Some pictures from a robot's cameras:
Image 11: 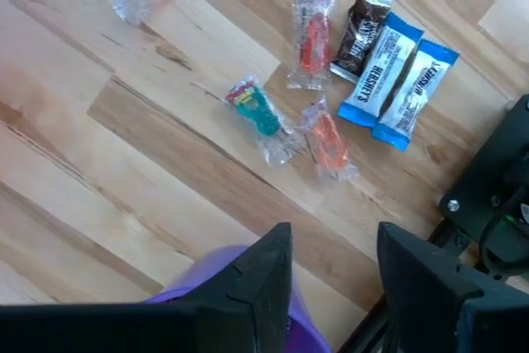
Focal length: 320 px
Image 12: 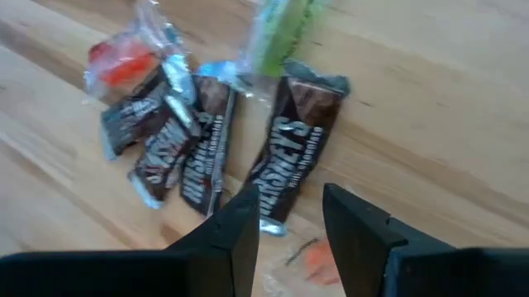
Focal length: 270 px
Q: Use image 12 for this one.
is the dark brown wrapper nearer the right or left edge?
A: left
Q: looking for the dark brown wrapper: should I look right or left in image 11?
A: right
